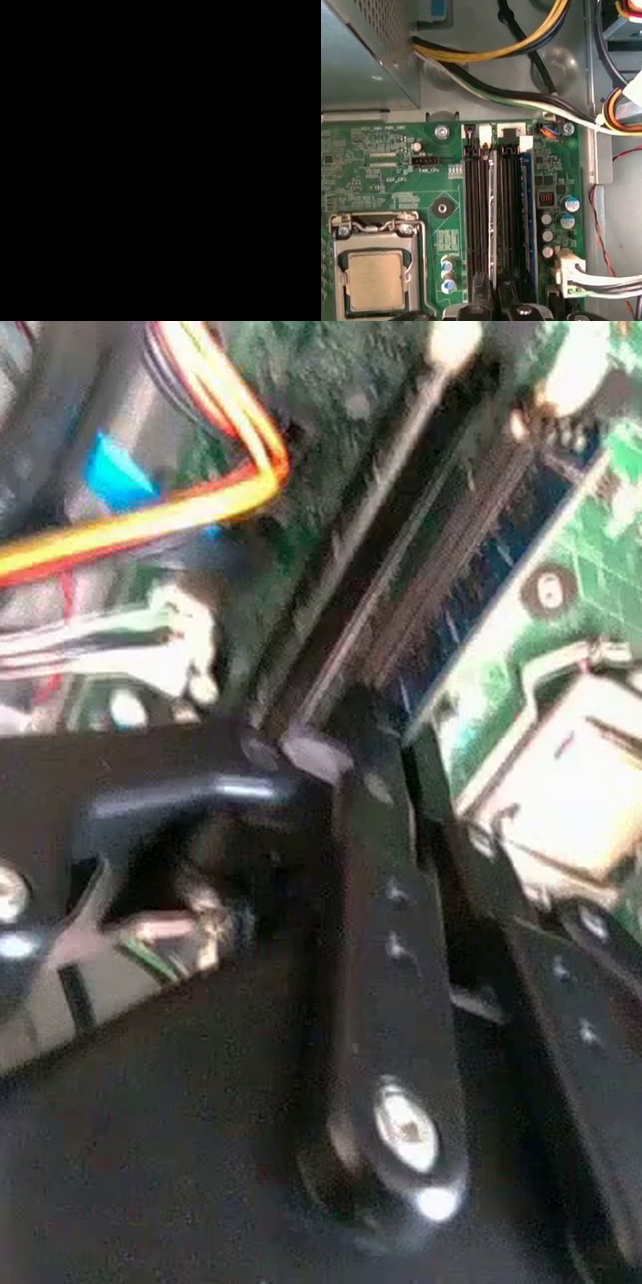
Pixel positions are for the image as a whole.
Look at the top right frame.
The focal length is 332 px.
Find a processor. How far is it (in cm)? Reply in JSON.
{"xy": [376, 276], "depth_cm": 18.2}
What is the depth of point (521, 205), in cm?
17.8
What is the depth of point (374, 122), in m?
0.192
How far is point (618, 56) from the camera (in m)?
0.199
